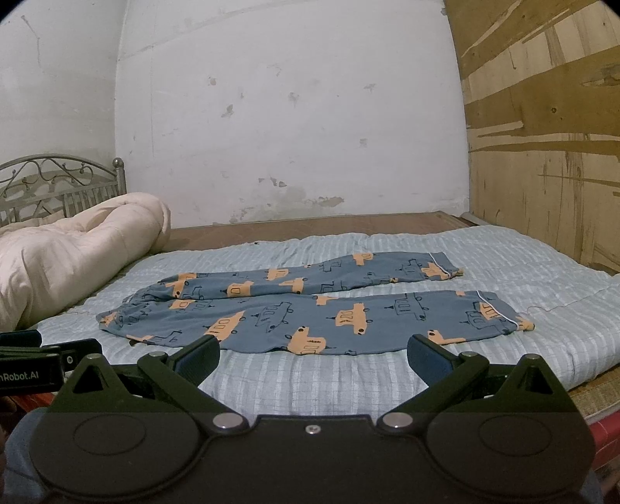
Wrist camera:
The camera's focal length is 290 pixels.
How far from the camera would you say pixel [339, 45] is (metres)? 1.31
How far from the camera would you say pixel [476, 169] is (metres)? 1.32
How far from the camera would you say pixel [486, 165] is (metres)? 1.19
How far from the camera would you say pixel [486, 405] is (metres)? 0.06
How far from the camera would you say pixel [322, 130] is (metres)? 1.50
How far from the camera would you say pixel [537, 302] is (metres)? 0.35
